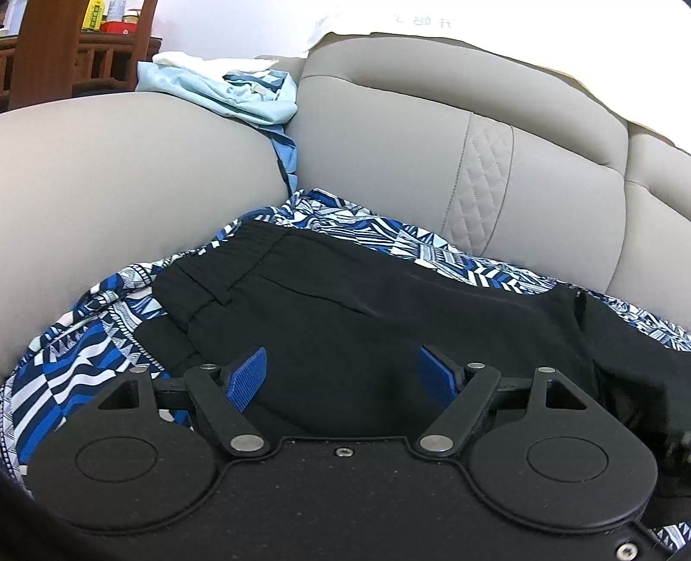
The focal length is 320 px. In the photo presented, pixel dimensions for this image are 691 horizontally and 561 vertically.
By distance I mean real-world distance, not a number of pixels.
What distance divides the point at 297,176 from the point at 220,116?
160 millimetres

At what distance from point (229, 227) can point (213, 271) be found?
153 mm

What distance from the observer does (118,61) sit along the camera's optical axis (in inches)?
25.82

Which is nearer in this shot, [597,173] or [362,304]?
[362,304]

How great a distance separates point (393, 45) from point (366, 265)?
17.16 inches

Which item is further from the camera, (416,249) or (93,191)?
(416,249)

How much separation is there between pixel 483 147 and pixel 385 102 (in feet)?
0.56

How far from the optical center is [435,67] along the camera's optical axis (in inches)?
17.36

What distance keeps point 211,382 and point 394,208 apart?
1.404ft

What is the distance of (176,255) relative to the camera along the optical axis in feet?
0.90

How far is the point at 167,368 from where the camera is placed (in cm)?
14.6

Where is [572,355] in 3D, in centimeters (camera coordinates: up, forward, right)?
(-6.1, 19.1, 16.9)

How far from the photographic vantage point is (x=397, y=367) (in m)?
0.17

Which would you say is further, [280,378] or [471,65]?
[471,65]

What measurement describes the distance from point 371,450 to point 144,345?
0.15 m

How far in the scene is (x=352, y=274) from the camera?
233 mm

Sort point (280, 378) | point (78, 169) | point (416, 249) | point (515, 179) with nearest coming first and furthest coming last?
point (280, 378)
point (78, 169)
point (416, 249)
point (515, 179)

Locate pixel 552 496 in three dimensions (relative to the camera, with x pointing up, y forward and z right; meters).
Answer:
(-0.040, 0.038, 0.037)

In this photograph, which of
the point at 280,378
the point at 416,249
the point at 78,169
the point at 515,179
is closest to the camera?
the point at 280,378

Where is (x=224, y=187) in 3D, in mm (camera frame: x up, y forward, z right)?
(98, 346, -137)

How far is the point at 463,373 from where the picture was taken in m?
0.10

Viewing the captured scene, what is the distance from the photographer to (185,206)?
288 mm

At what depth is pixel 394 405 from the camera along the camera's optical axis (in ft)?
0.49
